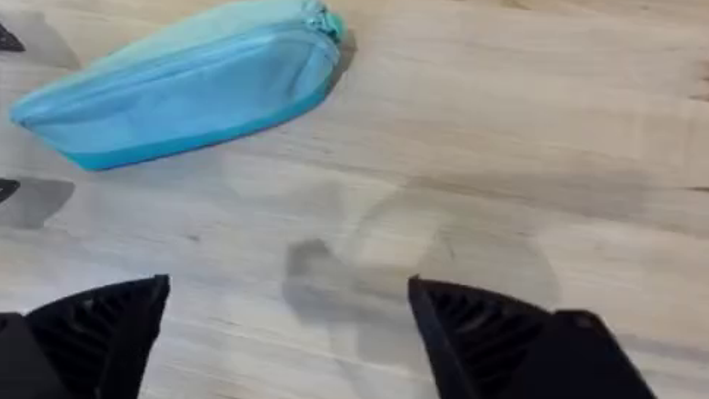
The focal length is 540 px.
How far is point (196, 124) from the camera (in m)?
0.400
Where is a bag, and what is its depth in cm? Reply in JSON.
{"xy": [221, 76], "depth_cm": 36.1}
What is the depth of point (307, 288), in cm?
42.4
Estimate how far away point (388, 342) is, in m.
0.416
